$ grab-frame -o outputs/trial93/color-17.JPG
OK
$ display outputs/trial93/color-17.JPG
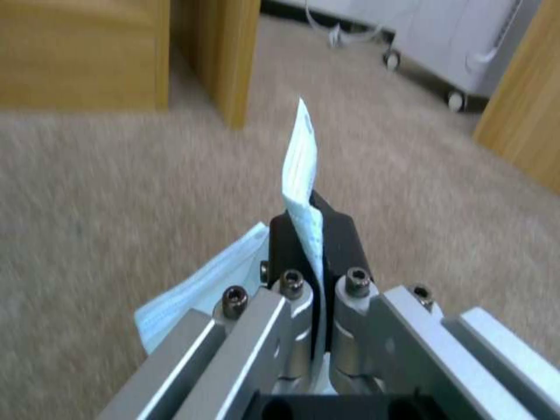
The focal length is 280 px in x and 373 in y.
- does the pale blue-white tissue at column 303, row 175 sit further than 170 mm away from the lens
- no
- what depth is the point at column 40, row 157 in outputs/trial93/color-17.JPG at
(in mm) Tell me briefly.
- 284 mm or so.
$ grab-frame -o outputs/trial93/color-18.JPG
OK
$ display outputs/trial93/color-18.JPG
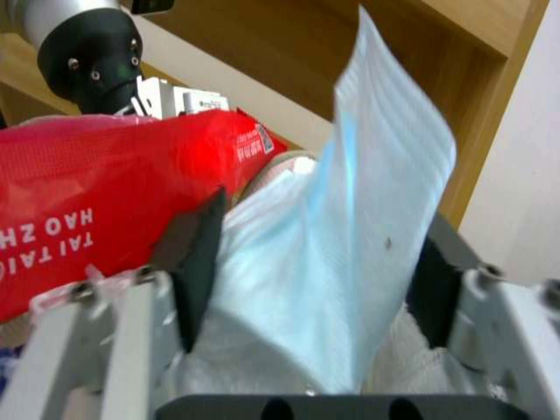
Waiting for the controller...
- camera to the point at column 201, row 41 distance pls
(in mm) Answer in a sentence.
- That's 686 mm.
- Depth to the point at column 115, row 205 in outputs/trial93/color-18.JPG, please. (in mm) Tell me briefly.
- Estimated at 118 mm.
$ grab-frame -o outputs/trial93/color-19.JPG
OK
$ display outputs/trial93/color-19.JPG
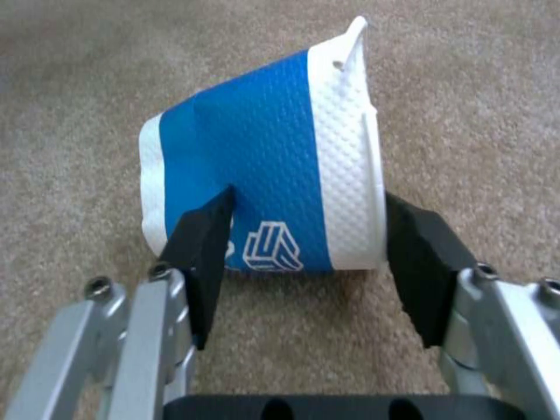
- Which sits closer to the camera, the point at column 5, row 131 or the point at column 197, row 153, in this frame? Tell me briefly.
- The point at column 197, row 153, it seems.
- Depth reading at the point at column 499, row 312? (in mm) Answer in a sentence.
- The depth is 67 mm.
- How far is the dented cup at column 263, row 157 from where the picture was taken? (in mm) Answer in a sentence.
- The dented cup at column 263, row 157 sits about 136 mm away.
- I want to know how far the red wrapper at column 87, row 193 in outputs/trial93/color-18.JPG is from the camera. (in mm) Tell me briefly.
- Estimated at 110 mm.
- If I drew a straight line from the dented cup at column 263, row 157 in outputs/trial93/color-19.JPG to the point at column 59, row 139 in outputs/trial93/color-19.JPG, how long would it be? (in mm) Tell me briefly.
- About 241 mm.
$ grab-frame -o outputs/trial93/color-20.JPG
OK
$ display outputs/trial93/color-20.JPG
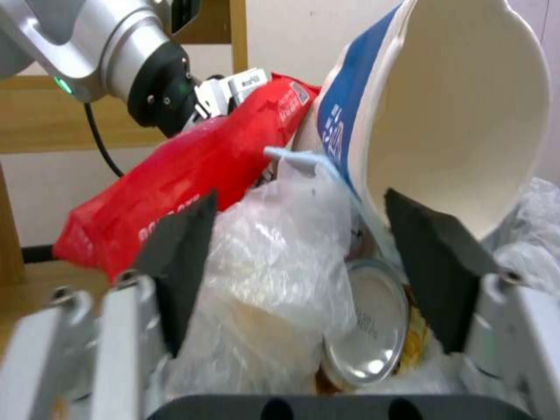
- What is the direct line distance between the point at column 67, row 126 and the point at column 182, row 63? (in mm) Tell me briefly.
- Around 332 mm, point to point.
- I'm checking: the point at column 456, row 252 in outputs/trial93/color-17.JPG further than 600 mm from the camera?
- no
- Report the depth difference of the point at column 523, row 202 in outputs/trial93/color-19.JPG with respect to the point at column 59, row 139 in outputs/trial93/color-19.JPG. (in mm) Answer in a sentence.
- That's about -84 mm.
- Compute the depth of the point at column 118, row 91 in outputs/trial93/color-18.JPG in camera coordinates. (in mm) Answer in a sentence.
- It's 182 mm away.
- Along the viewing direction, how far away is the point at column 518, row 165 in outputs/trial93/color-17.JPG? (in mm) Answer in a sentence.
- I'd estimate 676 mm.
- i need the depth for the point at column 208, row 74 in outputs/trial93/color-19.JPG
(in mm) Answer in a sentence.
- That's 315 mm.
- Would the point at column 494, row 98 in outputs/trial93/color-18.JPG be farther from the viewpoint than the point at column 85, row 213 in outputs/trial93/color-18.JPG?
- yes
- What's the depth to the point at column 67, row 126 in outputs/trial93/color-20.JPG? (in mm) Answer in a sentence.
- The camera is 454 mm from the point at column 67, row 126 in outputs/trial93/color-20.JPG.
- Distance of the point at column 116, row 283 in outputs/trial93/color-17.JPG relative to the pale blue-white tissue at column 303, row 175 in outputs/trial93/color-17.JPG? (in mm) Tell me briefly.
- approx 183 mm
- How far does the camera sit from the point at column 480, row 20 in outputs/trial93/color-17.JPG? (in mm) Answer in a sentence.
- It's about 813 mm away.
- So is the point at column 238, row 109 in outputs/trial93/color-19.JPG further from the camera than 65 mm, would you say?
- yes
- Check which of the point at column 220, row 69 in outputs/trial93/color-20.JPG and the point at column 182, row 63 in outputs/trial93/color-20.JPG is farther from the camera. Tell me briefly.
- Looks like the point at column 220, row 69 in outputs/trial93/color-20.JPG.
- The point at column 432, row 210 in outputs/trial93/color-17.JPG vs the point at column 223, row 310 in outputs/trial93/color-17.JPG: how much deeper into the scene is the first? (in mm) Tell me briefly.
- Roughly 350 mm.
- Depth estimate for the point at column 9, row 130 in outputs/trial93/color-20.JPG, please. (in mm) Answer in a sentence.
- It's about 439 mm away.
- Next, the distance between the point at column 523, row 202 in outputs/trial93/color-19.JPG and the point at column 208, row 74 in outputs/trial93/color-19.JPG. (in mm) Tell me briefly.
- Just about 294 mm.
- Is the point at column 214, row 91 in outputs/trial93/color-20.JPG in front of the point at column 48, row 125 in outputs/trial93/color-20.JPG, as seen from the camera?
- yes
